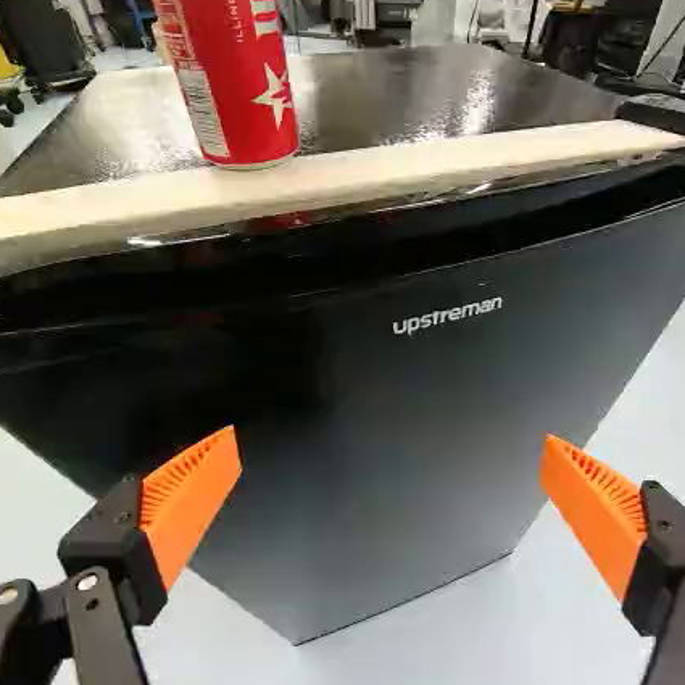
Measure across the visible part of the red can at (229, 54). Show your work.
Actual size ≈ 5.7 cm
Edge pixels: (171, 64), (284, 45)
Size in the image = √((284 − 171)² + (64 − 45)²) = 115 px
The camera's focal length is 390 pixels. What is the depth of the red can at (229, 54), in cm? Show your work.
Distance from the camera = focal length × actual size / size in the image = 390 × 5.7 / 115 = 19.3 cm
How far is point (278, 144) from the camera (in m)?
0.221
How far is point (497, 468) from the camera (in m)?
0.431
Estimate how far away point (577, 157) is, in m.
0.236
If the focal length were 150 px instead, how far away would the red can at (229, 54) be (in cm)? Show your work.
Distance from the camera = focal length × actual size / size in the image = 150 × 5.7 / 115 = 7.4 cm
